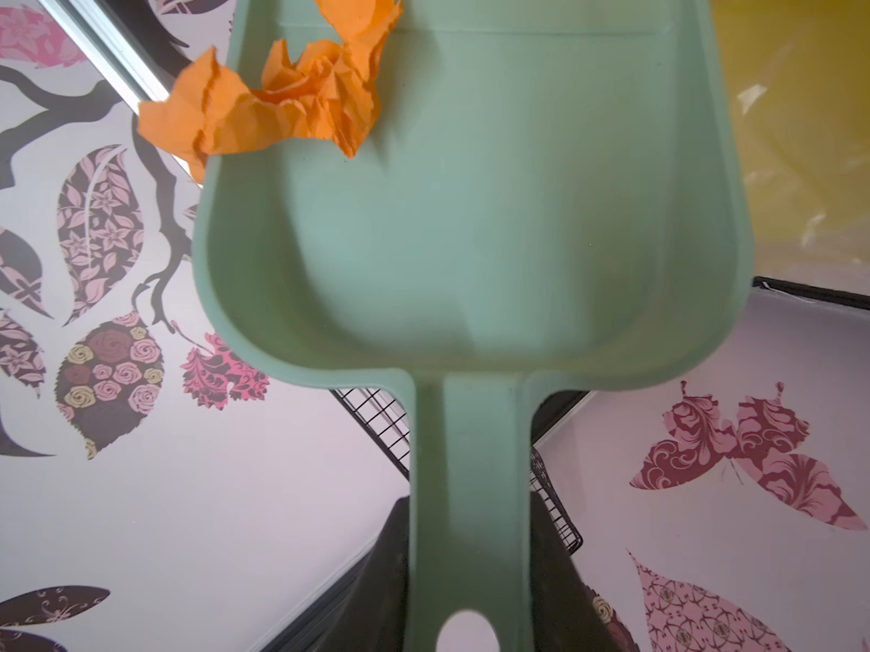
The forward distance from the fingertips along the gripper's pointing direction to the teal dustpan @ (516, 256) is 54 mm.
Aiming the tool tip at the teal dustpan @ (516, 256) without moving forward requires 20 mm right and 49 mm up.
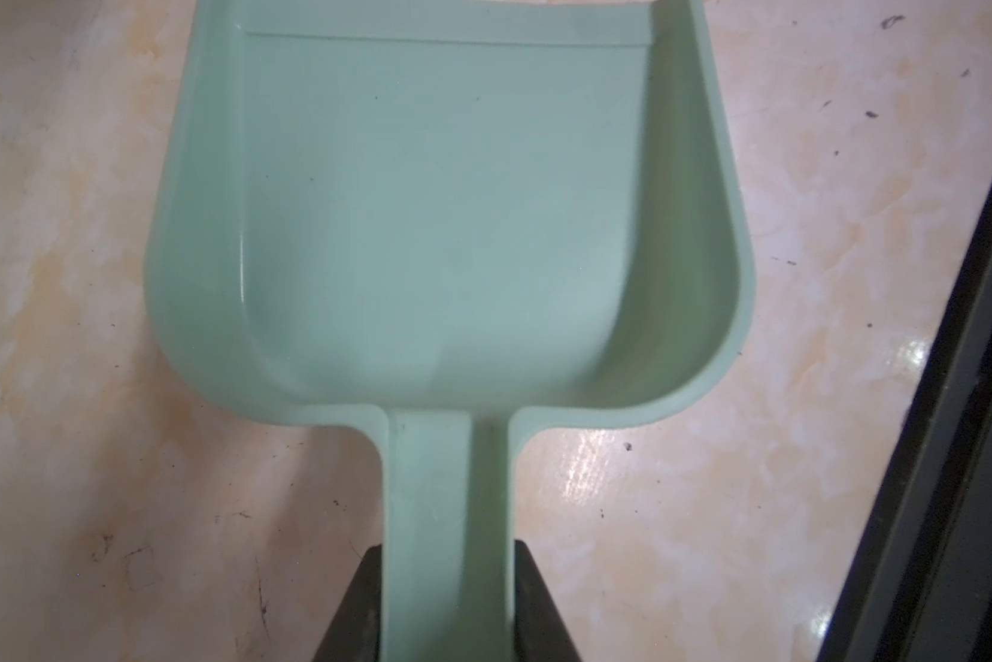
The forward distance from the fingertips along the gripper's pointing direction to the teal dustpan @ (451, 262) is 66 mm.
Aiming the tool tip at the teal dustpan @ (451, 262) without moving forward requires 6 mm right and 51 mm up.
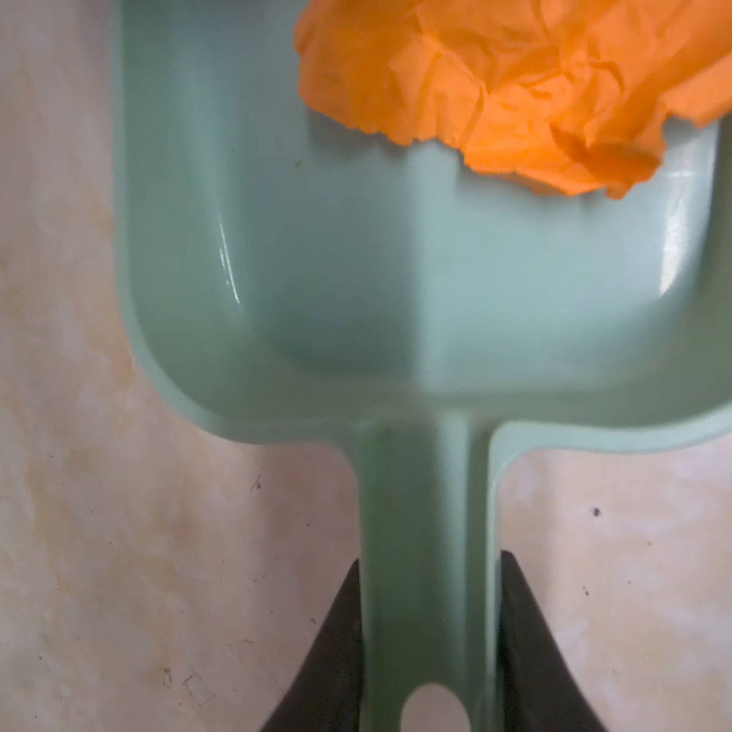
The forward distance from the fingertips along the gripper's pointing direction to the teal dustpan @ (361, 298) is 41 mm.
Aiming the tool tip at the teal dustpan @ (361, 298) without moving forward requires 15 mm left and 51 mm up.
